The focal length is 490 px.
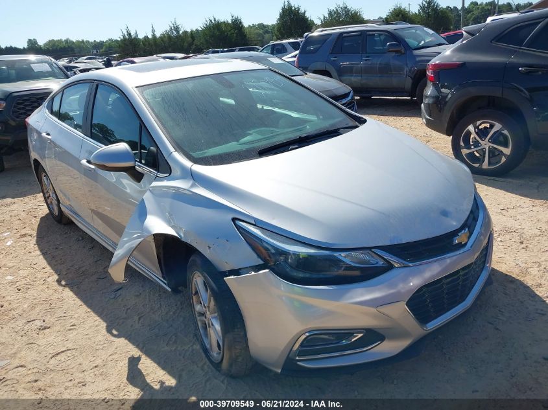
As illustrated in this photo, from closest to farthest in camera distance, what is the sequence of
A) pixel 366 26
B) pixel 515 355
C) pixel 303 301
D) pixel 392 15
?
pixel 303 301 < pixel 515 355 < pixel 366 26 < pixel 392 15

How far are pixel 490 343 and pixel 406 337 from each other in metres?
0.77

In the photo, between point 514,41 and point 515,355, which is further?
point 514,41

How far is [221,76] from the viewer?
3.72m

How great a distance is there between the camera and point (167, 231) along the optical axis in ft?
8.91

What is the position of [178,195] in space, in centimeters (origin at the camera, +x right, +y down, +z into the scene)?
(-53, -5, 274)

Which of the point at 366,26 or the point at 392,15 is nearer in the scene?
the point at 366,26

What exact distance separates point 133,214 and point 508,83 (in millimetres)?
4074

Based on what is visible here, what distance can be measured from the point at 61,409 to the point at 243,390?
40.4 inches

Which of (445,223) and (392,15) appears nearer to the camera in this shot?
(445,223)

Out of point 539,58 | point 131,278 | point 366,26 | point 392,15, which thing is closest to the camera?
point 131,278

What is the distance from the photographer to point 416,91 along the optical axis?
9.96m

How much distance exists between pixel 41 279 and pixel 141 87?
207cm

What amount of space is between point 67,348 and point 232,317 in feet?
4.84

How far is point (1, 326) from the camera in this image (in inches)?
143

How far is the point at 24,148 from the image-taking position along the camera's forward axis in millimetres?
8227

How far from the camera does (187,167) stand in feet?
9.17

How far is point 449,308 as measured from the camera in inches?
96.8

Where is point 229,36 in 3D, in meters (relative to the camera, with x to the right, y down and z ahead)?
(-4.11, -15.72, 45.81)

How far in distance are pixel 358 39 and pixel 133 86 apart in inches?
341

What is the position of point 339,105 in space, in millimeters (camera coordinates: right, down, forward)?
(524, -793, 3930)

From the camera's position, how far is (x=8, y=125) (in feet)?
25.6

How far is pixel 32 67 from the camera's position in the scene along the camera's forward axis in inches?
363
